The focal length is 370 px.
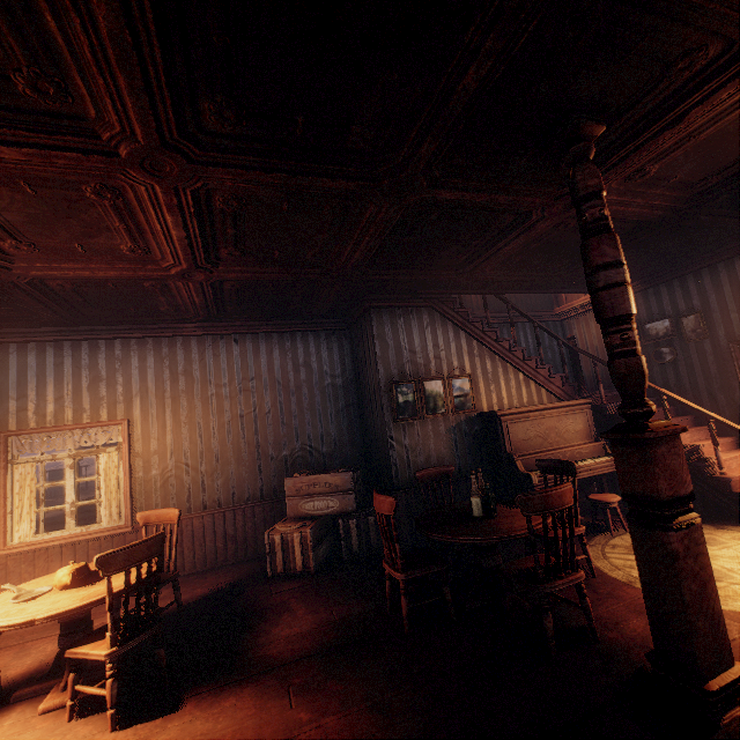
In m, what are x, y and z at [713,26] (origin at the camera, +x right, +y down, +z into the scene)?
(2.01, -2.01, 2.16)

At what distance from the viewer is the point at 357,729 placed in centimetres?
238

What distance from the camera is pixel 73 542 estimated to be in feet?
17.4

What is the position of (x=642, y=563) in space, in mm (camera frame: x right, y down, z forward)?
(1794, 1276, 2438)

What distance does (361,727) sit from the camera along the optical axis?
239 centimetres

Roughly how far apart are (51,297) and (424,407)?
528 cm

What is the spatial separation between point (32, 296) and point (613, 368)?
20.2 ft

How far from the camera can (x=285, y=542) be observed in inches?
201

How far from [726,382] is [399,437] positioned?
5.44 m

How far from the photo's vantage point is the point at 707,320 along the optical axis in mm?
6230

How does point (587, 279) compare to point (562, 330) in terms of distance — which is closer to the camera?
point (587, 279)

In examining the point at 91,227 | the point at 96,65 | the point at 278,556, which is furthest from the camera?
the point at 278,556

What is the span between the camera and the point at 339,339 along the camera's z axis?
7141 mm

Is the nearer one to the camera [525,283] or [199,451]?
[199,451]

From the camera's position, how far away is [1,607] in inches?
120

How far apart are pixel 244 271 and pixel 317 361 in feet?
8.72

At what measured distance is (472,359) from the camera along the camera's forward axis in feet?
21.3

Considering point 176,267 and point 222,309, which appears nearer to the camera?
point 176,267

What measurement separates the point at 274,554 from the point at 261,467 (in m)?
1.58

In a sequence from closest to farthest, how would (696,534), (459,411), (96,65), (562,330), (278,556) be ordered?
(96,65), (696,534), (278,556), (459,411), (562,330)

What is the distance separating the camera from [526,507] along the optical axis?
9.54 ft

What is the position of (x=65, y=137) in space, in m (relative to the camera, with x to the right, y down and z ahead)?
(-1.93, -1.48, 2.34)

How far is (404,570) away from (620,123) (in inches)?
163
